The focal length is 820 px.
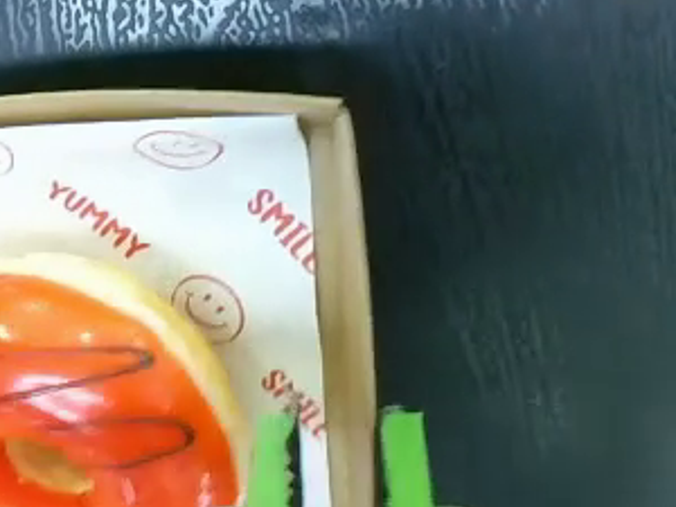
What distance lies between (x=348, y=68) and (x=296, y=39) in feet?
0.042

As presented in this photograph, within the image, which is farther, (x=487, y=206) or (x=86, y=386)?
(x=487, y=206)

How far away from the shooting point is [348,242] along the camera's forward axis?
0.154m

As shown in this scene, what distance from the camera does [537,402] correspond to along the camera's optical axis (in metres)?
0.203

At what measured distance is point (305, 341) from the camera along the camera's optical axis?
163mm

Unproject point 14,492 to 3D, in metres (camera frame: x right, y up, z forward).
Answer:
(-0.073, -0.054, 0.169)

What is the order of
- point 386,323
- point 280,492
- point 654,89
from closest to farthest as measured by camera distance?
point 280,492 → point 654,89 → point 386,323

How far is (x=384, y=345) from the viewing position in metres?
0.198

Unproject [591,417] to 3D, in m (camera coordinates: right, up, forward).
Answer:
(0.066, -0.043, 0.204)

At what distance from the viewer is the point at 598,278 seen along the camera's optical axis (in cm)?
18.9

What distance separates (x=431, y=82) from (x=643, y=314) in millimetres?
79

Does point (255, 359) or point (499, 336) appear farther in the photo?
point (499, 336)

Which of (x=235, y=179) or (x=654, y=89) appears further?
(x=654, y=89)

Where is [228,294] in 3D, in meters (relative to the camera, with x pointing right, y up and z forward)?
(-0.021, -0.008, 0.160)

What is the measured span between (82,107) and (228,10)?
0.039 metres

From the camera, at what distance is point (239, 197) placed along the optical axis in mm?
152

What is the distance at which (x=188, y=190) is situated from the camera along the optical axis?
0.152 m

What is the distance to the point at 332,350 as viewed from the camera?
0.537 ft

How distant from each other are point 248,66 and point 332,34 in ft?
0.063

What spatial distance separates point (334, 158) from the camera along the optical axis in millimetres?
149

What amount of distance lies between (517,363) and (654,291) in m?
0.039

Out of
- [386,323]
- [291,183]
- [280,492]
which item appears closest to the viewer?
[280,492]

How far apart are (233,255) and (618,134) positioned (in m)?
0.090
